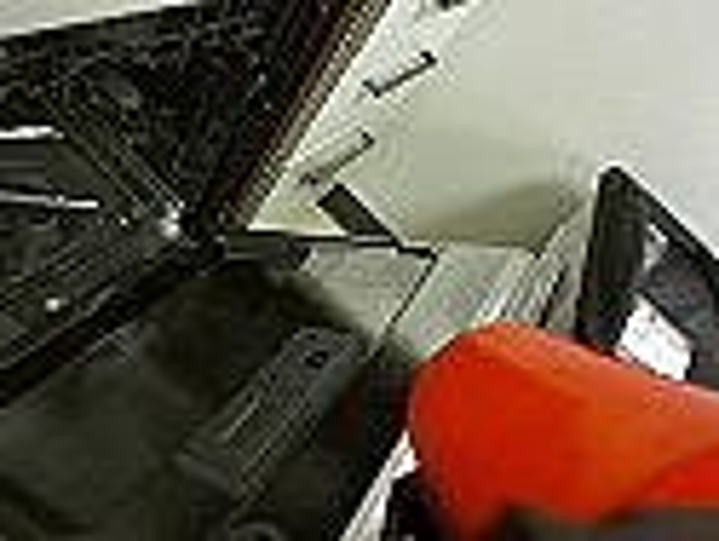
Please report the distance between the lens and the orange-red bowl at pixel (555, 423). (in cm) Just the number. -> 10.4
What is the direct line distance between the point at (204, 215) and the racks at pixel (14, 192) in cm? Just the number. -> 30.9
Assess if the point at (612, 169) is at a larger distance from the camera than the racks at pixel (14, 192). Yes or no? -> Yes.
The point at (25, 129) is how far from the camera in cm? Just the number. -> 95.4
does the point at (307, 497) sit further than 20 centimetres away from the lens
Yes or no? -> Yes.
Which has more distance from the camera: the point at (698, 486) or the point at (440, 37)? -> point at (440, 37)
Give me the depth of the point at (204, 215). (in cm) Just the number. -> 98.5
